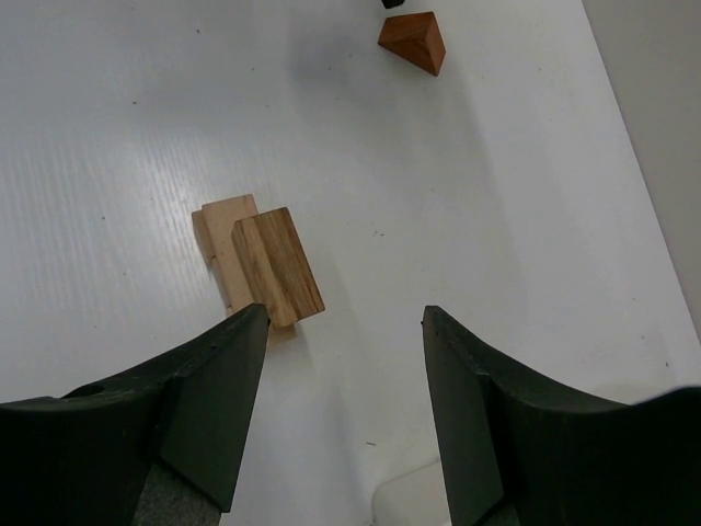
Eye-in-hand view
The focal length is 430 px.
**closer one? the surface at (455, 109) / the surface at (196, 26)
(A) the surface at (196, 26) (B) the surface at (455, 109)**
A

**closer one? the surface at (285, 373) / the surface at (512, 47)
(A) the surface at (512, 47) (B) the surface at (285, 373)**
B

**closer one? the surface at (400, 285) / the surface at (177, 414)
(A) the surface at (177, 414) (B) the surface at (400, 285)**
A

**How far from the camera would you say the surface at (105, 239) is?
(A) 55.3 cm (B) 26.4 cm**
B

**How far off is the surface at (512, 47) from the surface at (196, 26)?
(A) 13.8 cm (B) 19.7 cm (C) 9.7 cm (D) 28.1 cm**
D

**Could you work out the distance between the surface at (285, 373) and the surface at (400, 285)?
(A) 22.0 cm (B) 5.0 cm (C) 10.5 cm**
C

